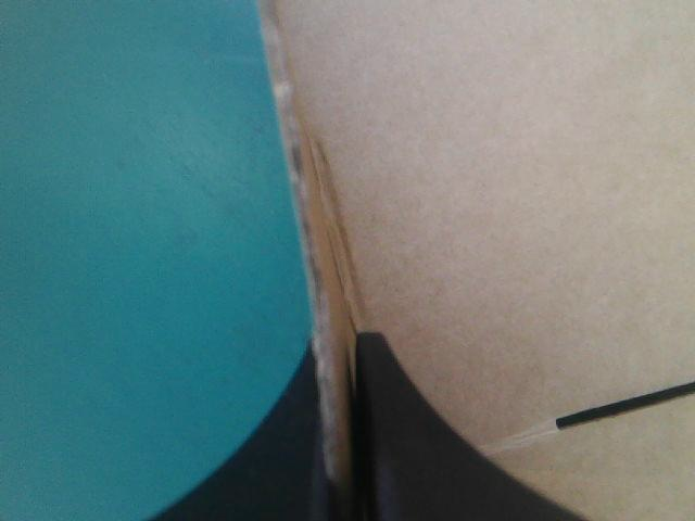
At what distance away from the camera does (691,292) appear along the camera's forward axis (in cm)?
20.0

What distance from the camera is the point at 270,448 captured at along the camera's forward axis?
0.246 feet

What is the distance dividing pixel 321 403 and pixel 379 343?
27mm

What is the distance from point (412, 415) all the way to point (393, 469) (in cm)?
1.5

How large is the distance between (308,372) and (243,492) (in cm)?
3.4

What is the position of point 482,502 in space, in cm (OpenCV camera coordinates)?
(1.6, 3.0, 6.0)

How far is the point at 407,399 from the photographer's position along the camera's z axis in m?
0.09

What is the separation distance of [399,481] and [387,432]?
0.01 meters

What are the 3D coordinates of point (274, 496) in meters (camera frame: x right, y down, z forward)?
(-0.008, 0.031, 0.063)

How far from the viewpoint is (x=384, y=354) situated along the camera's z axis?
0.345 feet

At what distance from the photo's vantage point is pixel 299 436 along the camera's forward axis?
78mm

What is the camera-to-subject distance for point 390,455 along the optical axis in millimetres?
72

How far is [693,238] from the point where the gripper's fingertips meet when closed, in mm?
149

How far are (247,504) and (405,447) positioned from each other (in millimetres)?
23

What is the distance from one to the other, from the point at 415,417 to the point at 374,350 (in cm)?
2.5

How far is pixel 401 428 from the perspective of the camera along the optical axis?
7.9 centimetres

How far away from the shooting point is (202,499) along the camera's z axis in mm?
63

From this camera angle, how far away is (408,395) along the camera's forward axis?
89 millimetres

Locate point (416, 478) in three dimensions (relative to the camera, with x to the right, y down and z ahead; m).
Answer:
(0.009, 0.030, 0.066)
